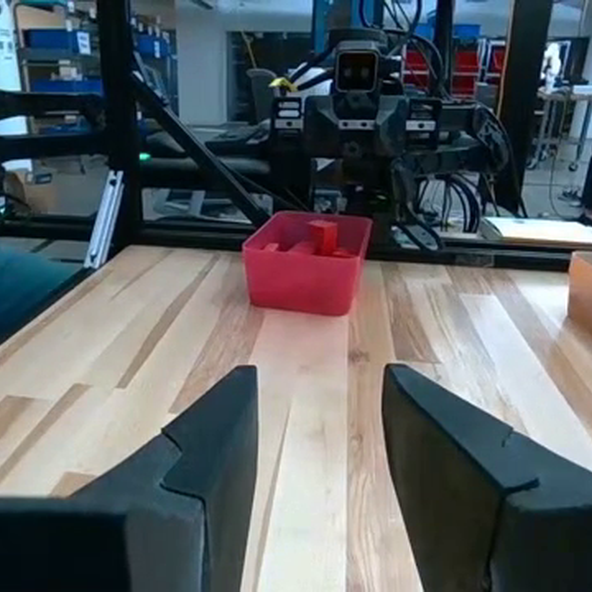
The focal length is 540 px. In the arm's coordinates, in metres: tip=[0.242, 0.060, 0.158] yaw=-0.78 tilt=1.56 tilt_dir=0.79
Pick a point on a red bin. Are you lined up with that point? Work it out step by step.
Red bin: pixel (306, 270)
Spot straight below the gripper: below the image
Error right in the image ≈ 0.034 m
Error up in the image ≈ 0.433 m
Image right, in the arm's axes = (cos(yaw), sin(yaw)) = (cos(-0.78), sin(-0.78)) = (0.711, -0.703)
Image up, in the arm's axes = (-sin(yaw), cos(yaw)) = (0.703, 0.711)
Move = error right × image right + error up × image up = 0.034 × (0.711, -0.703) + 0.433 × (0.703, 0.711) = (0.329, 0.284) m
Target = tip + move = (0.242, 0.060) + (0.329, 0.284) = (0.571, 0.344) m
Length of the move = √(0.329² + 0.284²) = 0.435 m
Lined up (within 0.02 m)? 0.435 ≥ 0.02, so no
